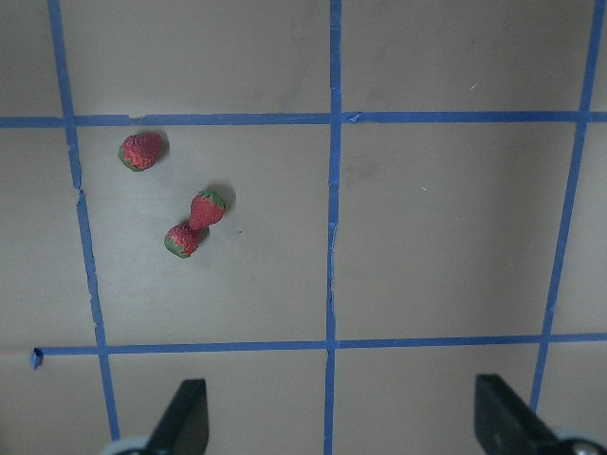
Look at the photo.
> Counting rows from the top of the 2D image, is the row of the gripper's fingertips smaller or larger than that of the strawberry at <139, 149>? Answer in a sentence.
The row number is larger for the gripper's fingertips.
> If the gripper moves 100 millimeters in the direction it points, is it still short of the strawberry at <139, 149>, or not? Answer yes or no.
yes
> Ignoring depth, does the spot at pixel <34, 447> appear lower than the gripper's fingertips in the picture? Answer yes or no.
Yes.
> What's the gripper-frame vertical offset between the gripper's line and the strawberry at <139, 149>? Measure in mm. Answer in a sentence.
In the gripper's frame, the strawberry at <139, 149> sits relative to its pointing line, up or down, at 104 millimeters up.
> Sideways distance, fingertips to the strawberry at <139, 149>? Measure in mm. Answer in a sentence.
Centering the tool tip on the strawberry at <139, 149> calls for a sideways translation of 158 millimeters to the left.
